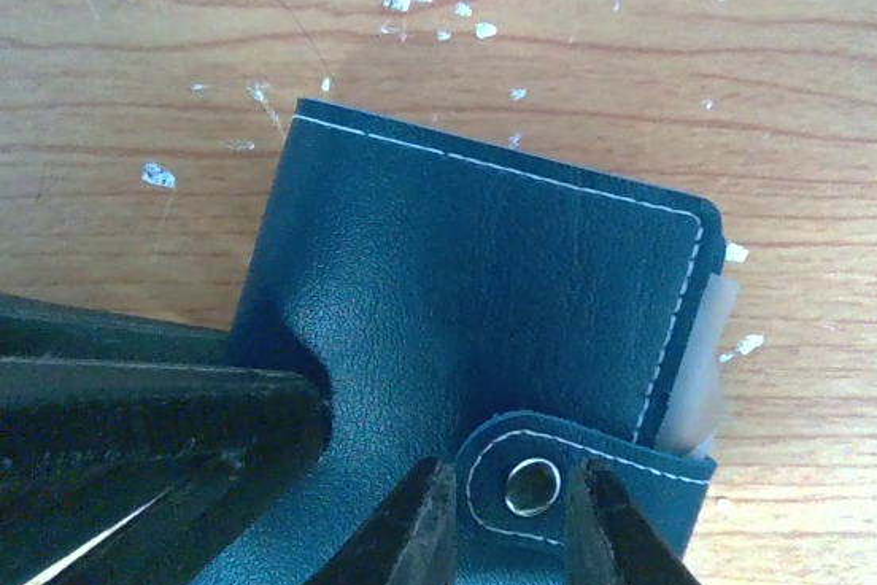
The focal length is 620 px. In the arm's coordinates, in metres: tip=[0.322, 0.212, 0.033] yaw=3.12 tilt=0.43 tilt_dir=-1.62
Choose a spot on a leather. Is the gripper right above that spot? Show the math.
Leather: pixel (467, 291)
Spot straight below the gripper: (517, 477)
Gap right in the image ~ -0.008 m
Gap up in the image ~ 0.030 m
Image right, in the arm's axes = (cos(yaw), sin(yaw)) = (cos(3.12), sin(3.12)) = (-1.000, 0.022)
Image up, in the arm's axes = (-sin(yaw), cos(yaw)) = (-0.022, -1.000)
Move = gap right * image right + gap up * image up = -0.008 * (-1.000, 0.022) + 0.030 * (-0.022, -1.000) = (0.007, -0.030) m
Goal = tip + move = (0.322, 0.212) + (0.007, -0.030) = (0.329, 0.182) m
Length of the move = sqrt(0.007**2 + (-0.030)**2) = 0.031 m
Lined up (within 0.02 m)? 0.031 >= 0.02, so no
